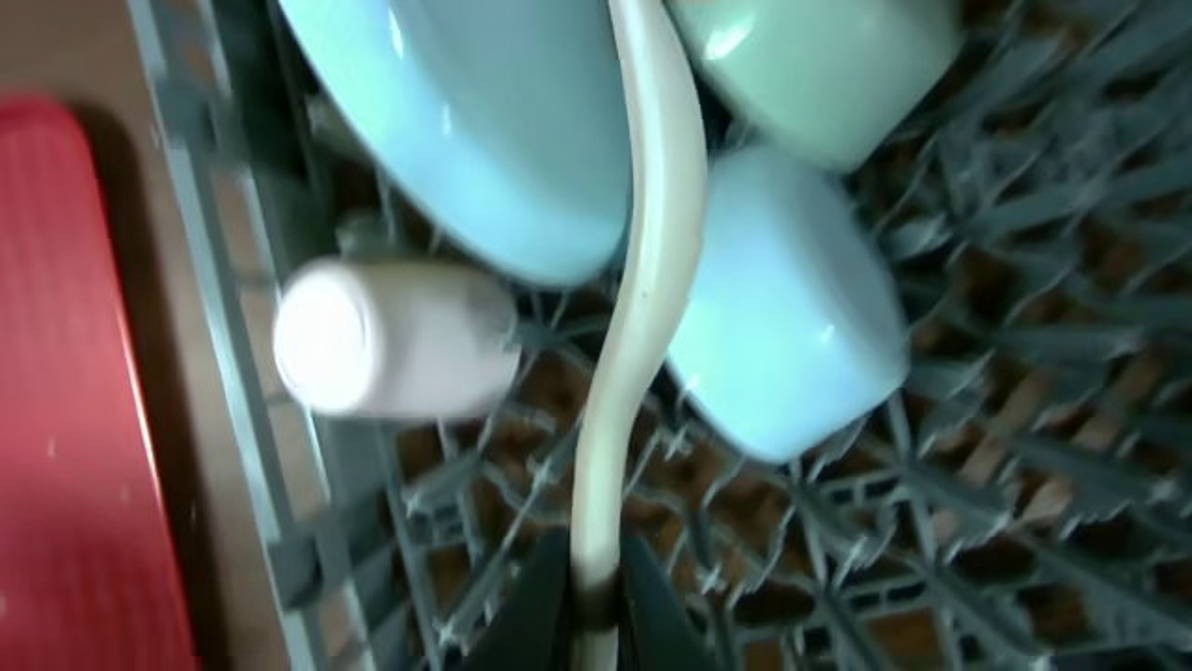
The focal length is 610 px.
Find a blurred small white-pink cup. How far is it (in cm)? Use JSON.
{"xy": [390, 336], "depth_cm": 21.9}
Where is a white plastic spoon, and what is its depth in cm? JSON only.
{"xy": [641, 319], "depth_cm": 8.0}
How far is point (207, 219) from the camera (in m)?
0.23
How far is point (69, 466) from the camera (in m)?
0.35
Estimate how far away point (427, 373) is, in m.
0.23
